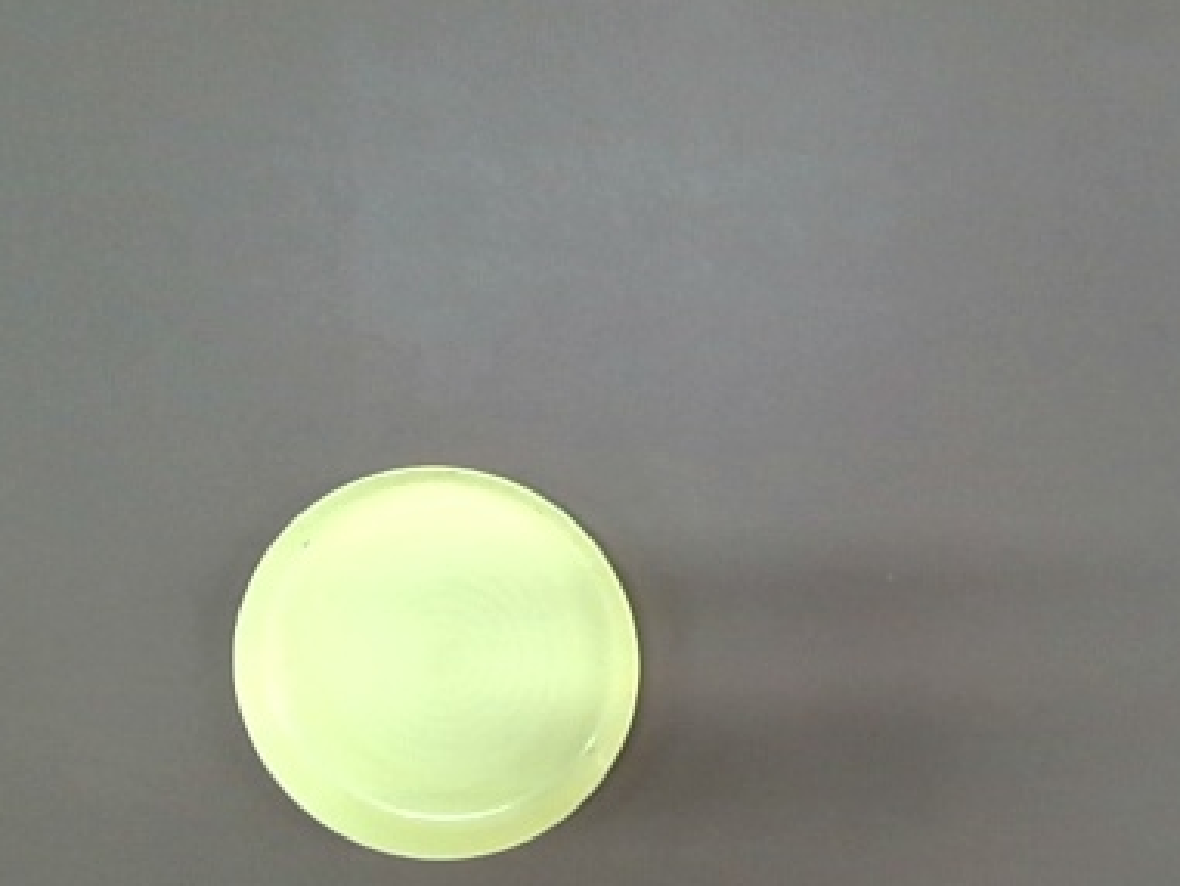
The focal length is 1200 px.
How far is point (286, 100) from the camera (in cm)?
53.2
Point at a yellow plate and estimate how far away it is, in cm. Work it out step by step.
Location: (438, 655)
Endpoints: (233, 662), (639, 662)
Size in the image = 639 − 233 = 406 px
Actual size ≈ 18.7 cm
Distance = focal length × actual size ÷ size in the image = 1200 × 18.7 ÷ 406 = 55.3 cm
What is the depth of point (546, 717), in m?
0.567
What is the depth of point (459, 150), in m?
0.536
